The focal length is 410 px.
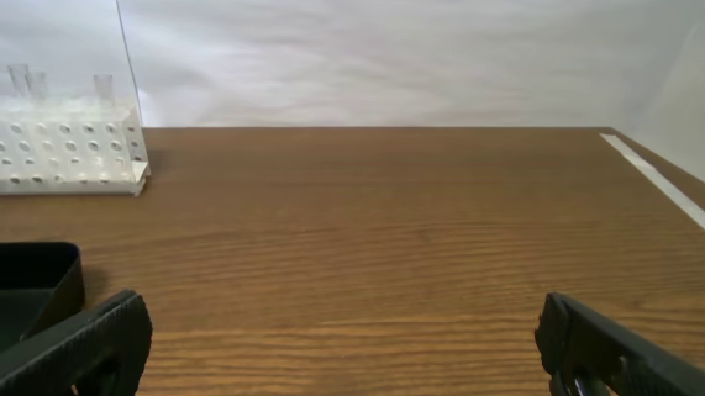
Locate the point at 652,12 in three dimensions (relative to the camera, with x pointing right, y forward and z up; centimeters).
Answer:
(45.0, 61.0, 27.8)

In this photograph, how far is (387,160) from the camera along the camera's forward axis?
552 mm

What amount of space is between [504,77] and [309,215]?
402 mm

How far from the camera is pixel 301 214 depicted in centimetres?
43.5

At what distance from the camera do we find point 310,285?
13.64 inches

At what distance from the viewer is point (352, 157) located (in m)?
0.552

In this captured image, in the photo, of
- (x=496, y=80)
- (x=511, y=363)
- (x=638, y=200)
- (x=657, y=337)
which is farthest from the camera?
(x=496, y=80)

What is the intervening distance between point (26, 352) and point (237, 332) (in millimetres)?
249

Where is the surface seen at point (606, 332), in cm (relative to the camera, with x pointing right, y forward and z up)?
(4.8, 7.7, -2.5)

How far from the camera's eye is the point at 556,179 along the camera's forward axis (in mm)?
540

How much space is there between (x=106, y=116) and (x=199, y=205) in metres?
0.127

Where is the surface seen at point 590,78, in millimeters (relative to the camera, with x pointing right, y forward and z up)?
(384, 656, 194)

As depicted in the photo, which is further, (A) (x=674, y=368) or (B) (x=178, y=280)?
(B) (x=178, y=280)

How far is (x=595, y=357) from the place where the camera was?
0.078 metres

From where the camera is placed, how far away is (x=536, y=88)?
2.134ft

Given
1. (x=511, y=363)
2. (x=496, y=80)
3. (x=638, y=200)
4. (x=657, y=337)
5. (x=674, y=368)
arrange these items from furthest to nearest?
1. (x=496, y=80)
2. (x=638, y=200)
3. (x=657, y=337)
4. (x=511, y=363)
5. (x=674, y=368)

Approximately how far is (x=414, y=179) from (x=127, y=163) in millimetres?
329

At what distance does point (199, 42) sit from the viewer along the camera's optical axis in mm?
541

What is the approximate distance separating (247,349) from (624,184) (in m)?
0.518

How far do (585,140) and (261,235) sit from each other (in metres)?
0.553

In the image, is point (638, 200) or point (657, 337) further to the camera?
point (638, 200)

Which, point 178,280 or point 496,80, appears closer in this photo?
point 178,280

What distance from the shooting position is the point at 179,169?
19.51 inches
